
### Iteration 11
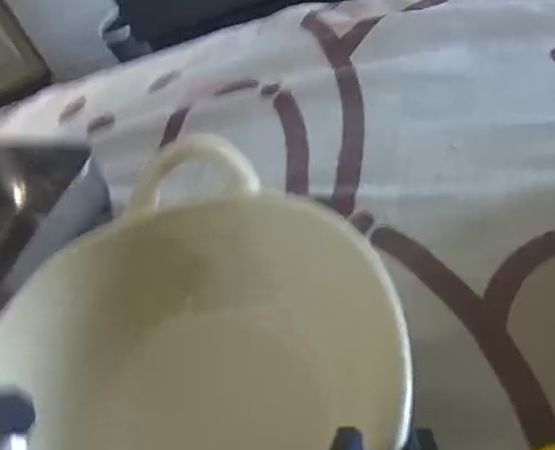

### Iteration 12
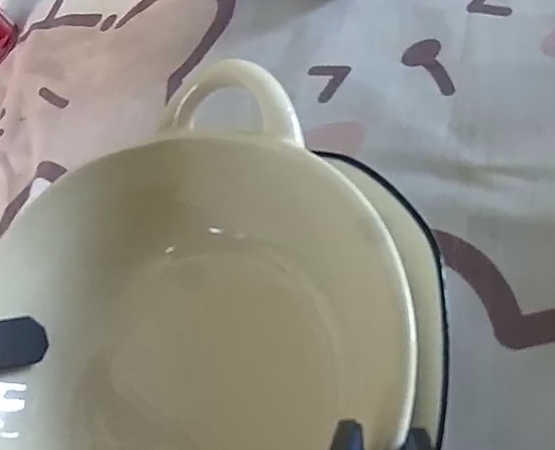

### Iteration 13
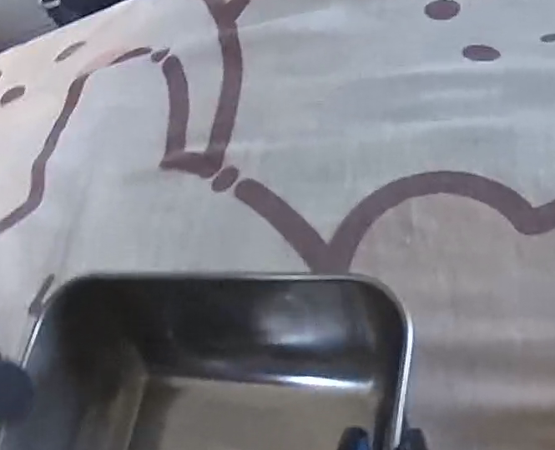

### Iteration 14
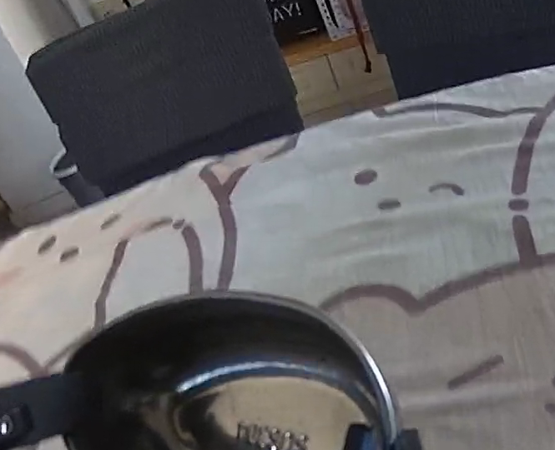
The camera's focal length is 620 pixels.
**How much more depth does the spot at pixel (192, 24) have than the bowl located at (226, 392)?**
Just about 69.7 cm.

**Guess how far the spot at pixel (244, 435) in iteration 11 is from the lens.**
Looks like 17.5 cm.

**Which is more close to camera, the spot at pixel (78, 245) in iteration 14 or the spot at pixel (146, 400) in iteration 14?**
The spot at pixel (146, 400) in iteration 14 is the nearer one.

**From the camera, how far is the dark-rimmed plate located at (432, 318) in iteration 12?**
14.6 cm or so.

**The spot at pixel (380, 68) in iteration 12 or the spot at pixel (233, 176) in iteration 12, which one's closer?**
the spot at pixel (233, 176) in iteration 12

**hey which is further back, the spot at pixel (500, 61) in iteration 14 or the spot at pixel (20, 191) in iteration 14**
The spot at pixel (20, 191) in iteration 14, it's more distant.

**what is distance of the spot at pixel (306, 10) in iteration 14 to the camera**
It's about 197.7 cm away.

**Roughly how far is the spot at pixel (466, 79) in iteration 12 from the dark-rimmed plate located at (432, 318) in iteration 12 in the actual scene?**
It comes to 15.0 cm.

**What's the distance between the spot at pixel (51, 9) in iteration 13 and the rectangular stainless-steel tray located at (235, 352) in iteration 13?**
192.9 cm or so.

